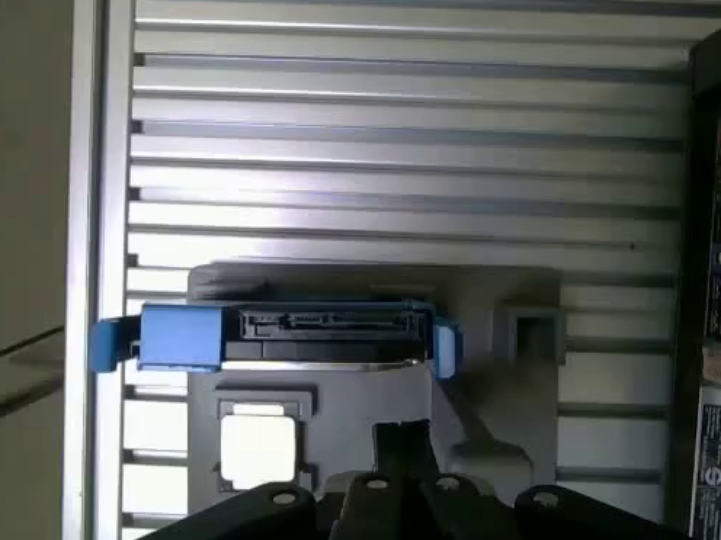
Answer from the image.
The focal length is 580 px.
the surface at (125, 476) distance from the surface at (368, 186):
22.7 cm
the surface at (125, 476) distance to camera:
34.3 cm
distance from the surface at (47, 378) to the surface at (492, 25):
119.7 cm
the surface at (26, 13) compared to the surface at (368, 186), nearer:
The surface at (368, 186)
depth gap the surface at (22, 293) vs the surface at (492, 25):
89.2 cm
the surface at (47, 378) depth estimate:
120.1 cm
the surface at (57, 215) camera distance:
121.8 cm
